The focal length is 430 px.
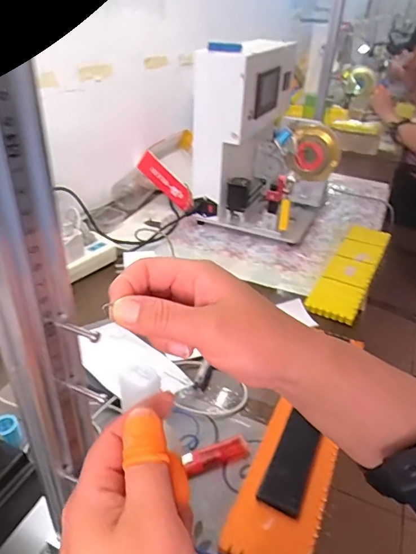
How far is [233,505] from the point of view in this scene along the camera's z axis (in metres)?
0.424

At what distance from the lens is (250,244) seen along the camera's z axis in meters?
0.895

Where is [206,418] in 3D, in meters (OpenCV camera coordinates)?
(-0.002, 0.171, 0.523)

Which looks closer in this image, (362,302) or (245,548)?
(245,548)

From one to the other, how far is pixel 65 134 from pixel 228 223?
15.35 inches

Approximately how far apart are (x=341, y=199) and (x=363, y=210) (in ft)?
0.281

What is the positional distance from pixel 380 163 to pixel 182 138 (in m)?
0.610

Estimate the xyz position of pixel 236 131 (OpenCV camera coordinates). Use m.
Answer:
(0.055, -0.280, 0.828)

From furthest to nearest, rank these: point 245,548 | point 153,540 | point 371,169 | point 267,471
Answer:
point 371,169
point 267,471
point 245,548
point 153,540

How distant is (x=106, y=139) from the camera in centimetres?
101.7

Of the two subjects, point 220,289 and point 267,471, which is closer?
point 220,289

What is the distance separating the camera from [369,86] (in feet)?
5.798

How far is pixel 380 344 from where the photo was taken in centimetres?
153.6

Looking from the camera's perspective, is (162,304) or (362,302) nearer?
(162,304)

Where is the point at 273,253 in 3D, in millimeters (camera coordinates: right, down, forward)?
(132, -47, 866)

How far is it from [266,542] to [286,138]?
78.5 cm

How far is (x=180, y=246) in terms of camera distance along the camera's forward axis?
85.5 centimetres

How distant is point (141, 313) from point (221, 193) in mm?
687

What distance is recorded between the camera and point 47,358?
0.241 m

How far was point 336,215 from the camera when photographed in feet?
3.370

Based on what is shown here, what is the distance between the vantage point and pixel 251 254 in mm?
863

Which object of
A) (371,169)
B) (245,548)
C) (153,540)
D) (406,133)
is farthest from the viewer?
(406,133)

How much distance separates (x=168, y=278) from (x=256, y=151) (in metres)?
0.850
